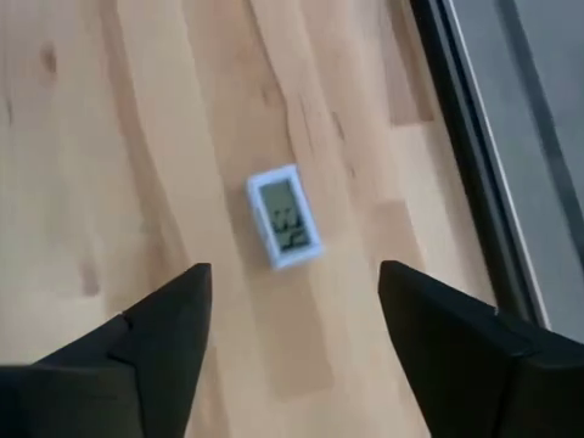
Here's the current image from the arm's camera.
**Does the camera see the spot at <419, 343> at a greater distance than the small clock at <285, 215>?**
no

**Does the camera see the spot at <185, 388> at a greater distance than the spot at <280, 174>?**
no

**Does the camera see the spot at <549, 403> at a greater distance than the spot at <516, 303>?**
no

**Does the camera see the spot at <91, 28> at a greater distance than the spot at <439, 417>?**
yes

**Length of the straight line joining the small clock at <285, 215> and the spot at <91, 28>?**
Roughly 7.1 in in a straight line.

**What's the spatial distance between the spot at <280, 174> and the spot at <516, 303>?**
About 7.8 in apart.

